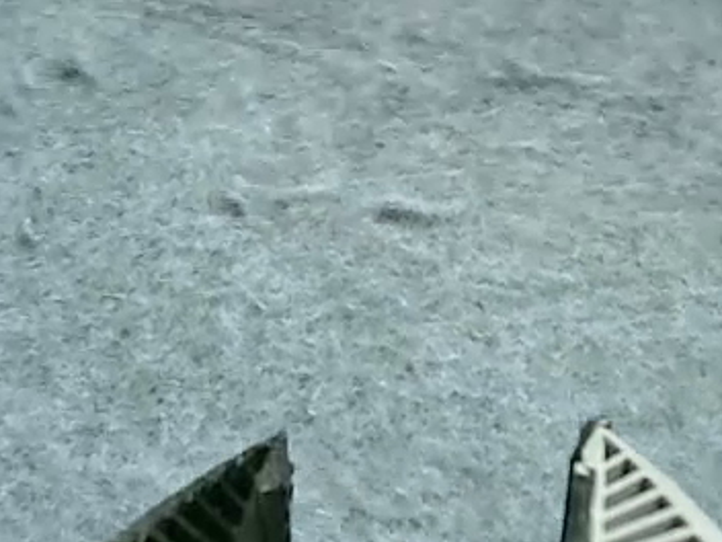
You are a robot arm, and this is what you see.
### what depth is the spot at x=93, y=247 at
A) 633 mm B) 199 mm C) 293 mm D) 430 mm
B

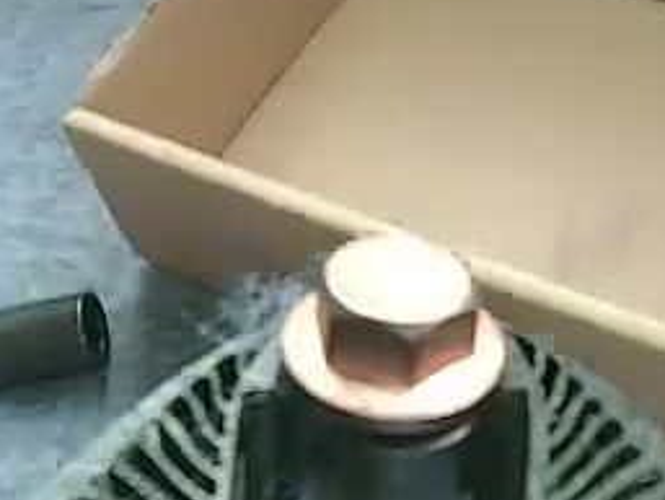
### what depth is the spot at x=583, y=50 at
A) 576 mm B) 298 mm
B

